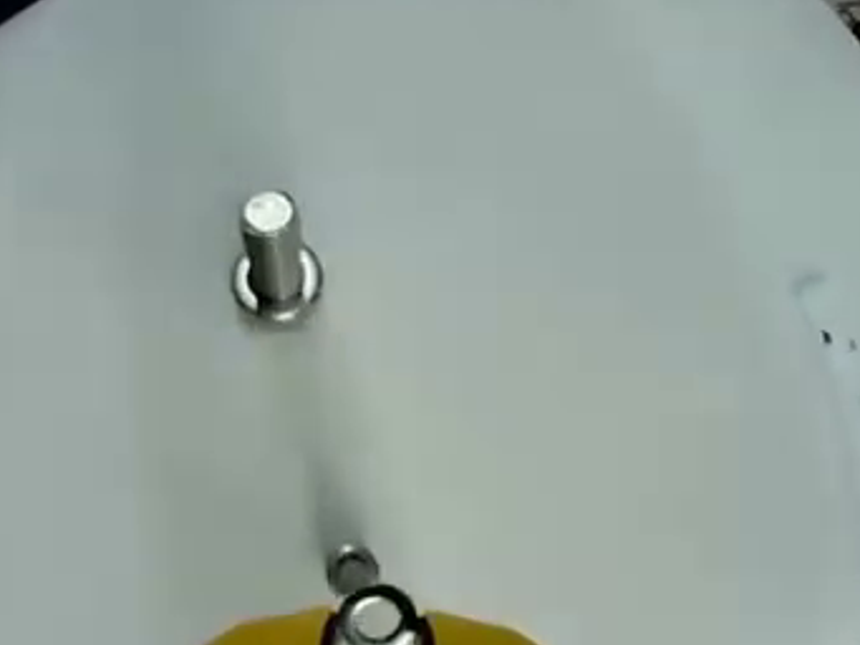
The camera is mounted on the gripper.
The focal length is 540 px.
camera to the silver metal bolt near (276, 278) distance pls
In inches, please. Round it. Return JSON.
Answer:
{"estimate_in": 7}
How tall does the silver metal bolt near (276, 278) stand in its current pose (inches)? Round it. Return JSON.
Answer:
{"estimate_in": 3}
